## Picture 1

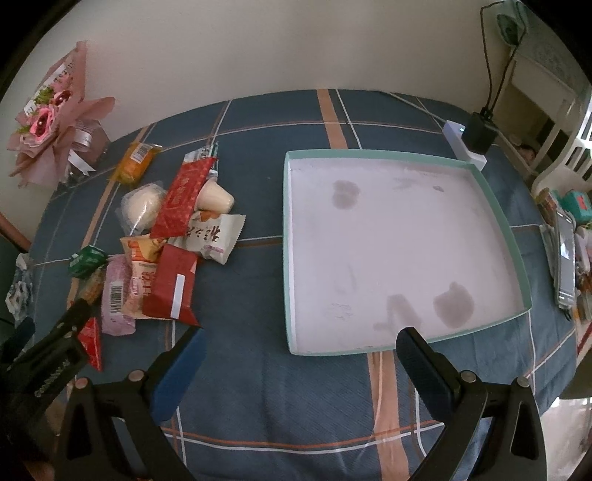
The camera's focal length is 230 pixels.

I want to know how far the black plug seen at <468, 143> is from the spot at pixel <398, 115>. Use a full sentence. In the real scene, the black plug seen at <468, 143> and the spot at pixel <398, 115> are separated by 6.0 inches, point to point.
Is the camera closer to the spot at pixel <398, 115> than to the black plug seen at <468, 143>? No.
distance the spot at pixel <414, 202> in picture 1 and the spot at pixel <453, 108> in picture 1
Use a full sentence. In the real scene, the spot at pixel <414, 202> in picture 1 and the spot at pixel <453, 108> in picture 1 are separated by 17.1 inches, point to point.
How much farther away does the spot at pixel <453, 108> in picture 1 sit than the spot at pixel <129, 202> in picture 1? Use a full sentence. The front-to-back separation from the spot at pixel <129, 202> in picture 1 back to the spot at pixel <453, 108> in picture 1 is 6.5 inches.
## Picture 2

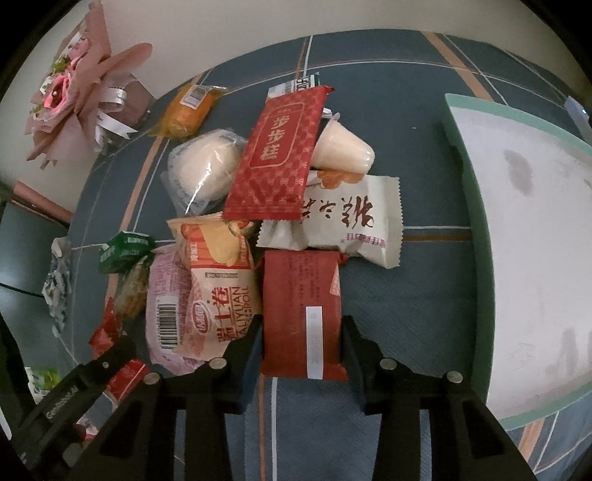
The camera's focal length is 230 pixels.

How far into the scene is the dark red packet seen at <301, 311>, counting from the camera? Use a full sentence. The dark red packet seen at <301, 311> lies at roughly 4.2 inches from the camera.
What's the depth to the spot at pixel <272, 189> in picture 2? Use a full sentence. The distance between the lens and the spot at pixel <272, 189> in picture 2 is 5.1 inches.
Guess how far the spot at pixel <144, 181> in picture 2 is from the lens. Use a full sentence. By my estimate, the spot at pixel <144, 181> in picture 2 is 9.6 inches from the camera.
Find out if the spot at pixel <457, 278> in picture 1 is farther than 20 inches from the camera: No.
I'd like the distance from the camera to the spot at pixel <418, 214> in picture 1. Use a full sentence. In camera coordinates, the spot at pixel <418, 214> in picture 1 has a depth of 9.8 inches.
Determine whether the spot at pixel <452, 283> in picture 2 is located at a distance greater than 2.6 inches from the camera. Yes.
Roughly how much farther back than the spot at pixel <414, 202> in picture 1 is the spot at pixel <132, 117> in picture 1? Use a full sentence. The additional distance from the camera to the spot at pixel <132, 117> in picture 1, beyond the spot at pixel <414, 202> in picture 1, is 4.6 inches.
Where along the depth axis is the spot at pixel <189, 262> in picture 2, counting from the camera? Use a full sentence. The distance between the camera and the spot at pixel <189, 262> in picture 2 comes out to 4.7 inches.
